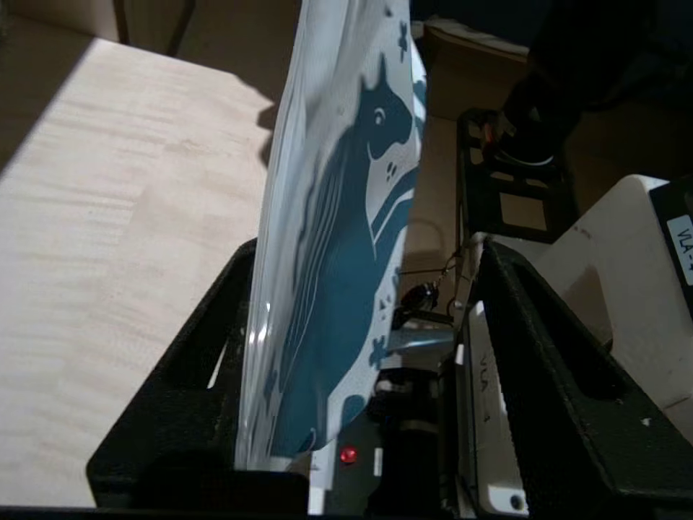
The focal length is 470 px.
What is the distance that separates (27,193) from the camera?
10.68 inches

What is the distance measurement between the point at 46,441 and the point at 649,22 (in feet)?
1.849

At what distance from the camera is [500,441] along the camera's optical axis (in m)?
0.385

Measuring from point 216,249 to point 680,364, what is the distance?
9.92 inches

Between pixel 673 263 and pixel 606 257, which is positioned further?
pixel 606 257

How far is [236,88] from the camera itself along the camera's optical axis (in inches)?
14.19

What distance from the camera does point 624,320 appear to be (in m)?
0.266

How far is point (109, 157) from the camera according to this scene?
0.979 feet

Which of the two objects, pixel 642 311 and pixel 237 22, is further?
pixel 237 22

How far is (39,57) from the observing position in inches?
12.94

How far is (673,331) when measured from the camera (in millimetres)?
231

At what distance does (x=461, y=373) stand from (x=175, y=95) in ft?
1.209

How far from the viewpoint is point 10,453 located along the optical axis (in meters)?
0.203

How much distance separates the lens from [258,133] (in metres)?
0.341

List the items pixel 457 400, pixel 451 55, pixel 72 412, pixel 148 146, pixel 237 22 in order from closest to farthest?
pixel 72 412
pixel 148 146
pixel 457 400
pixel 451 55
pixel 237 22

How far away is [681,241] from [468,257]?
29.0 centimetres

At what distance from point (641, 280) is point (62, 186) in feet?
1.116

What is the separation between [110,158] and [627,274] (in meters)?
0.324

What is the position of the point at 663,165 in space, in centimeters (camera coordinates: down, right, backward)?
(-35.3, 118.6, -175.6)

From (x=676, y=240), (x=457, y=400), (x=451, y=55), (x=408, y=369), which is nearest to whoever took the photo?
(x=676, y=240)

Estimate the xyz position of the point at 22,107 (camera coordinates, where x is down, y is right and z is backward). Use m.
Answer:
(-0.099, -0.212, -0.302)

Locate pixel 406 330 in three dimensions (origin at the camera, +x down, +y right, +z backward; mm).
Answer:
(135, 114, -892)

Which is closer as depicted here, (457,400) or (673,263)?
(673,263)
